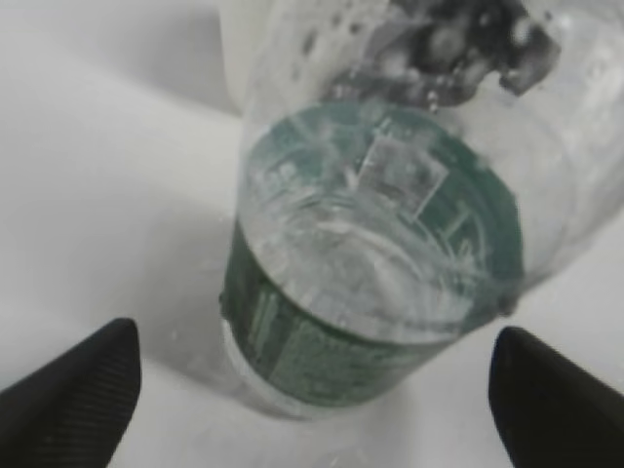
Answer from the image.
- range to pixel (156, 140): 7.6 in
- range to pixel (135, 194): 7.0 in
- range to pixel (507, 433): 4.4 in
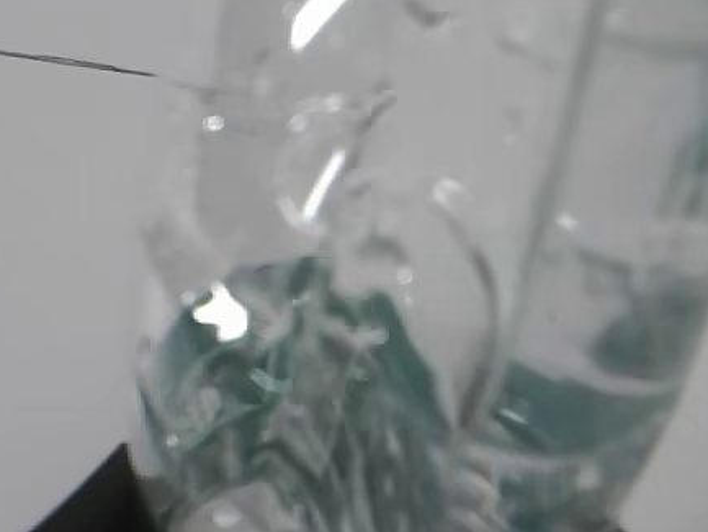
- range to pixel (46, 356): 15.1 in
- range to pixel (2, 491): 14.8 in
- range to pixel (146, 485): 3.9 in
